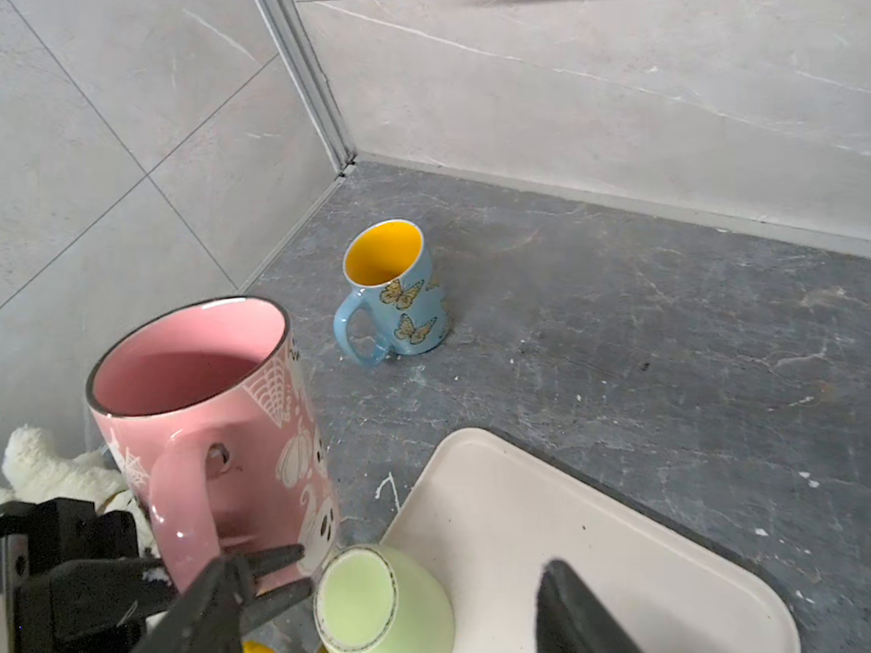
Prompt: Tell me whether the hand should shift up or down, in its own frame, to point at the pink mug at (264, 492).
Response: Down.

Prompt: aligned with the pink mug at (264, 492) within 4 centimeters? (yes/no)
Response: No.

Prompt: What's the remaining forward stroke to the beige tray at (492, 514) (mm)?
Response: ~240 millimeters.

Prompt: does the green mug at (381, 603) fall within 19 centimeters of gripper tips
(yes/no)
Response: No.

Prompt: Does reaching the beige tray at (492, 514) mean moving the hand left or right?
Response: Right.

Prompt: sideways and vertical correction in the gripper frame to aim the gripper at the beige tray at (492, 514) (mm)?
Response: Right 93 millimeters, down 263 millimeters.

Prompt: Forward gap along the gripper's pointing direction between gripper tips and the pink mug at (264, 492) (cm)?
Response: ~8.8 centimeters.

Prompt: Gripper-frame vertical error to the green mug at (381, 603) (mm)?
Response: Down 221 millimeters.

